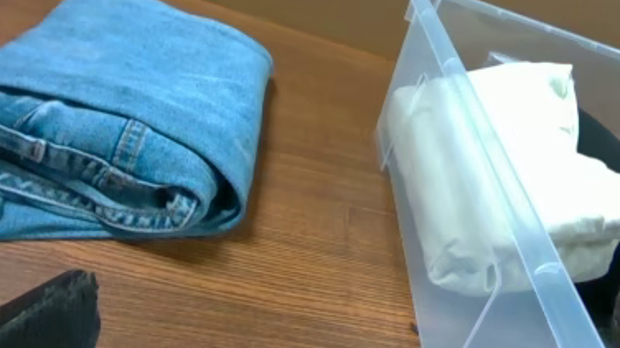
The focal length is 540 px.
- To put the denim at <93, 139> at the image centre by turning the camera, should the camera turn right or left? Format: JSON
- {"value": "left"}
- Cropping away the half of the image without the part of the container at <511, 343>, which half would be kept, right or left? Format: JSON
- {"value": "right"}
